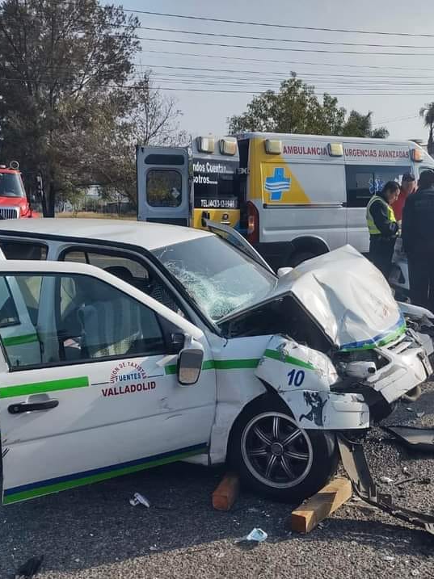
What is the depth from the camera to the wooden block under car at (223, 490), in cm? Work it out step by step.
Edge pixels: (236, 476), (214, 509)
Physical size across the view: about 23.1 cm
Size in the image = sqrt((236 - 214)^2 + (509 - 476)^2) = 40 px
Focal length: about 600 px
Depth = focal length * physical size / size in the image = 600 * 23.1 / 40 = 346.5 cm
